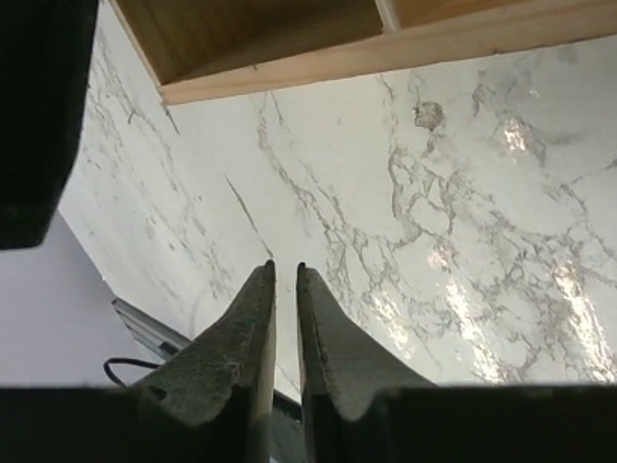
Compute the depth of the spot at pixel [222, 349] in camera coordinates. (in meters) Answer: 0.096 meters
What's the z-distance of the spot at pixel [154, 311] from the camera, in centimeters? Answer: 70.2 centimeters
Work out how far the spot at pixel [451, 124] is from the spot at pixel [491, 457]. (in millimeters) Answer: 143 millimeters
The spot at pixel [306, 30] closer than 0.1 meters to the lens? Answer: nope
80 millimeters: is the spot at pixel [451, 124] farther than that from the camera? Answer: yep
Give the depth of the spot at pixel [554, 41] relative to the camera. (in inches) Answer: 3.1 inches
